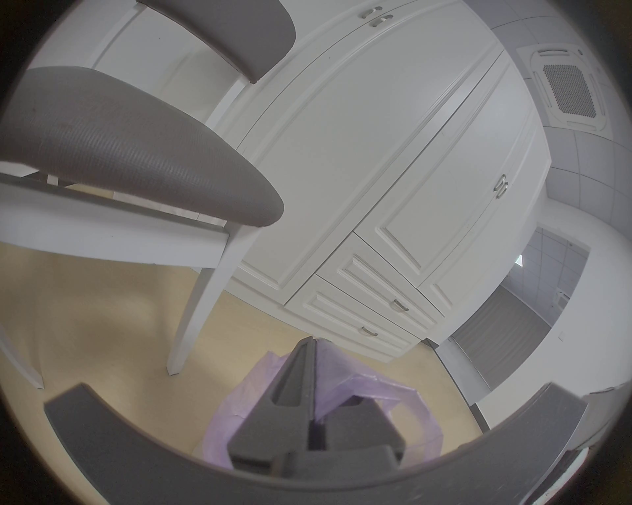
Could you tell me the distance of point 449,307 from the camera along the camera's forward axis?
2.373ft

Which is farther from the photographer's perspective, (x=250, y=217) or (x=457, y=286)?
(x=457, y=286)

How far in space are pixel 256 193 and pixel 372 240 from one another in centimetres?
46.5

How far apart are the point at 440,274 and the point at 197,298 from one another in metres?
0.807

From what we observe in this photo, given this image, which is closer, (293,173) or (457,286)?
(293,173)

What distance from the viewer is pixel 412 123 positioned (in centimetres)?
38.0

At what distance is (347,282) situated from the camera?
585 mm

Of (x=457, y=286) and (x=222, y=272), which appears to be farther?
(x=457, y=286)

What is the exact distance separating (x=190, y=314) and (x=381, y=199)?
0.519 m

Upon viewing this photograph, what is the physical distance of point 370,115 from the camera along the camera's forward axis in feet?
1.214

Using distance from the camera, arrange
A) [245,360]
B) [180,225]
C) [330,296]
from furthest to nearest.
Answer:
[330,296], [245,360], [180,225]

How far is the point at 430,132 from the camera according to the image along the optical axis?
389 millimetres

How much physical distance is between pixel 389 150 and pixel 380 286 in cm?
46.0

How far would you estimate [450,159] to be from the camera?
42.7 centimetres

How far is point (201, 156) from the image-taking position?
3.60 inches

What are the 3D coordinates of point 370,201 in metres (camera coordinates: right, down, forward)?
(0.163, -0.151, 0.474)

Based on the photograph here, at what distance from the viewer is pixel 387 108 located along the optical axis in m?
0.361

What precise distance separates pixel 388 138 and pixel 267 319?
72.5 cm

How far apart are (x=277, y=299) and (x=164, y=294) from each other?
14.52 inches

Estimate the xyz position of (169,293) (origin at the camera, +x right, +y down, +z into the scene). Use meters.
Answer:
(-0.428, 0.119, 0.400)

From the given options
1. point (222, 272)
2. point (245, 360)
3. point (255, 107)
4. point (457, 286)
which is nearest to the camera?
point (222, 272)

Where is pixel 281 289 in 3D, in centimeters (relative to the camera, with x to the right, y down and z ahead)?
(-11.7, 12.5, 57.7)

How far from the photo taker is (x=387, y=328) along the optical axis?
0.718 meters
